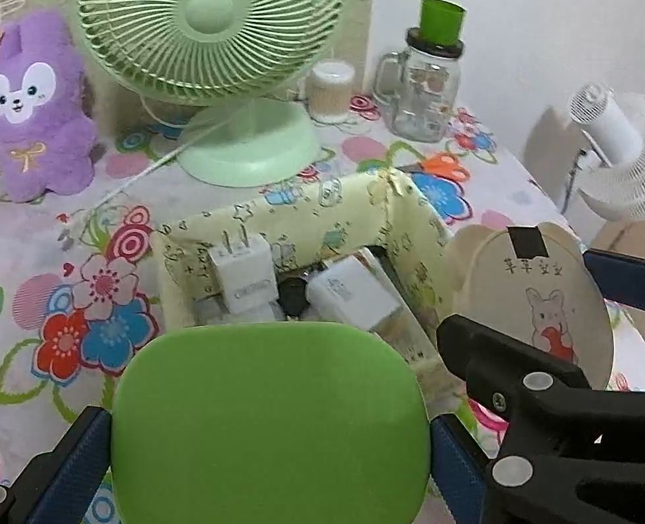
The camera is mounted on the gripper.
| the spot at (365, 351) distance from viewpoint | 11.3 centimeters |
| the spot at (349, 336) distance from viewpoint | 11.4 centimeters |
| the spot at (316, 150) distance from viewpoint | 47.1 centimeters |
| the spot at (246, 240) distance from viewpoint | 27.7 centimeters |
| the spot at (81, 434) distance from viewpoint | 8.2 centimeters |
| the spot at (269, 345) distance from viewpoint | 11.0 centimeters |
